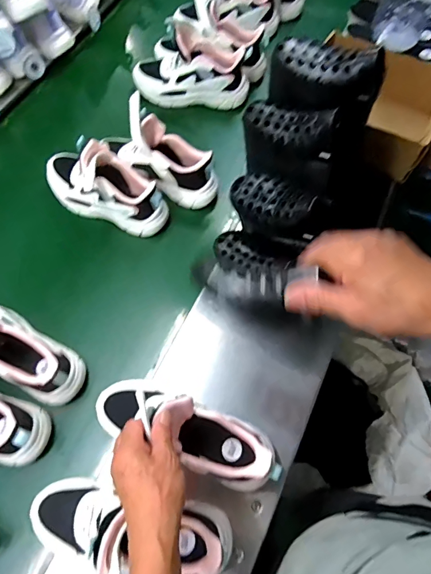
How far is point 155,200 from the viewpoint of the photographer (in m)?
0.681

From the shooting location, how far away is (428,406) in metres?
1.147

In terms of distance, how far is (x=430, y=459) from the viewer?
107.8cm

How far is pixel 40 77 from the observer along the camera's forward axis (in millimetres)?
874

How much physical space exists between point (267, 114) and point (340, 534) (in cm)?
52.2

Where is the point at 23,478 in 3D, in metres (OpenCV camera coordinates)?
(-0.280, 0.278, 0.580)

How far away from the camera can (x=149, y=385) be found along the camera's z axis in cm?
56.5

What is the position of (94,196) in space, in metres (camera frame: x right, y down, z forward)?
(-0.214, -0.161, 0.704)

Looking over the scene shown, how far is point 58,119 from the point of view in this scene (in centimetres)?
87.6

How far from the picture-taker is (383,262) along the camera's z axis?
32.5 cm

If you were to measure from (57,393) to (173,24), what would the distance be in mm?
709

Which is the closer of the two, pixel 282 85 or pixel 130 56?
pixel 282 85

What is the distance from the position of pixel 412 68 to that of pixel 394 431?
917 millimetres

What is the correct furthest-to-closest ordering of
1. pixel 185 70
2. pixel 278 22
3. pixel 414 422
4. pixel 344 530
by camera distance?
pixel 414 422
pixel 278 22
pixel 185 70
pixel 344 530

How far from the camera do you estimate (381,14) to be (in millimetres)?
789

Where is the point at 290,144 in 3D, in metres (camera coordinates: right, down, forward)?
(0.102, -0.193, 0.538)

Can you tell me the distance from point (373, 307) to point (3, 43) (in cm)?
81.8

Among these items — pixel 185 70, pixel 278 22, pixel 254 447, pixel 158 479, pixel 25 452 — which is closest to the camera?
pixel 158 479

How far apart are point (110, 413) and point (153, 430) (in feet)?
0.424

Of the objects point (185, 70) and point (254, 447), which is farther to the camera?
point (185, 70)

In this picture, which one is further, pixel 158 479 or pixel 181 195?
pixel 181 195

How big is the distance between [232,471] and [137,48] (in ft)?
3.158

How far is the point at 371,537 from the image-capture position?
0.378 metres
